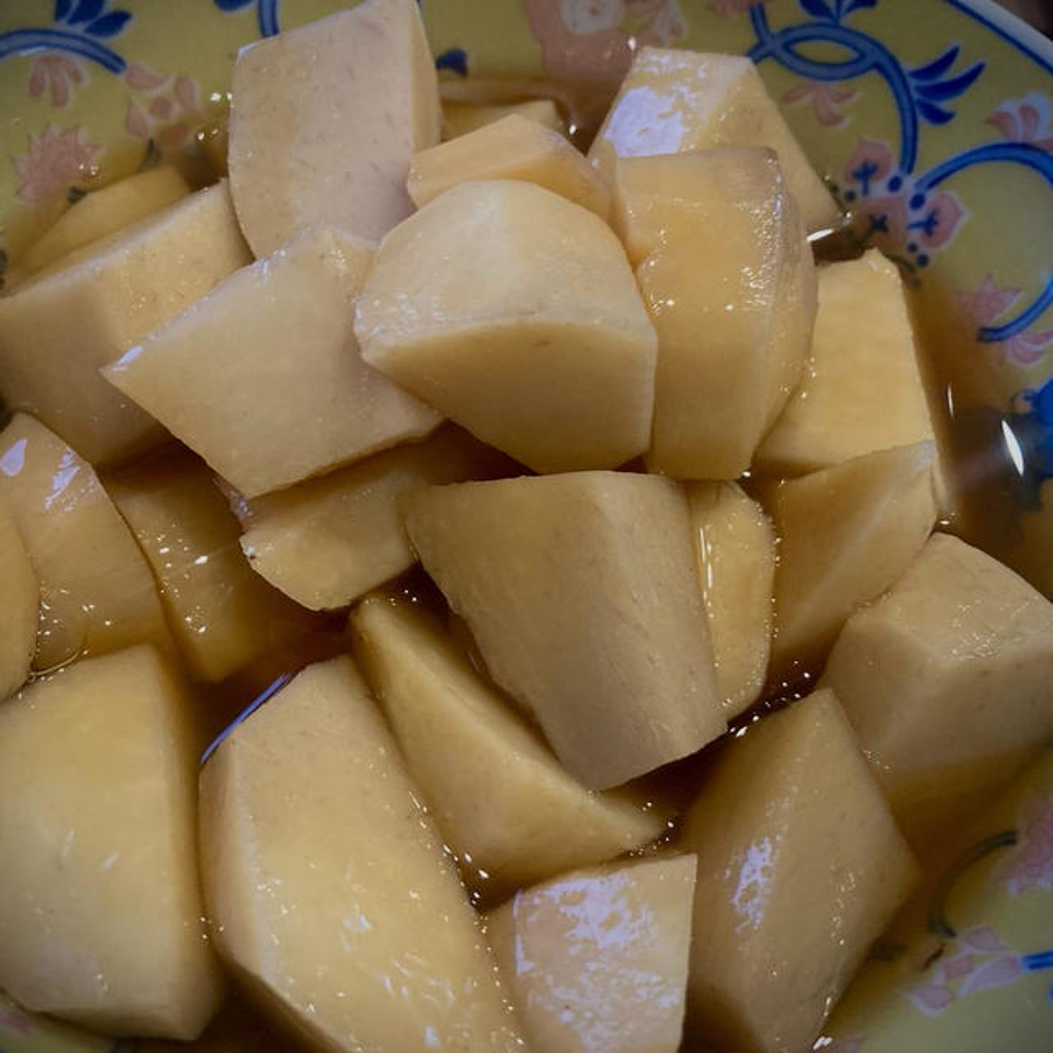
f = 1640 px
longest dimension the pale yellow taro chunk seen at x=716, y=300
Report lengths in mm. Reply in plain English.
About 40 mm.
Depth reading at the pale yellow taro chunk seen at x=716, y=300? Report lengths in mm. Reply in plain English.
Somewhere near 199 mm.
